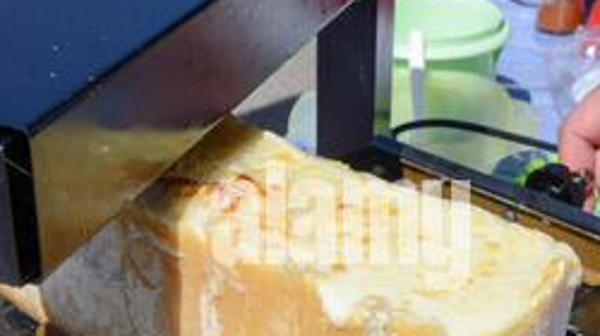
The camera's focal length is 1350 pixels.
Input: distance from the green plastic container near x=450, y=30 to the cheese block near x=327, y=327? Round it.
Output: About 0.51 m
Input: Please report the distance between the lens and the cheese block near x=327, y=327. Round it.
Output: About 0.76 m
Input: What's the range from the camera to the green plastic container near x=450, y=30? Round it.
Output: About 1.20 m
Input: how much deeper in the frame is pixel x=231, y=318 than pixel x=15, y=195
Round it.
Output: About 0.11 m
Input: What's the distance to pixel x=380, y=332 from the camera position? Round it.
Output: About 0.74 m
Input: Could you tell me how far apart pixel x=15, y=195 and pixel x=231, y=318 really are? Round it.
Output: About 0.16 m
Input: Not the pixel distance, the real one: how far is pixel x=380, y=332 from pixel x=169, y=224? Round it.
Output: About 0.14 m
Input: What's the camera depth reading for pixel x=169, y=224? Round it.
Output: About 0.79 m
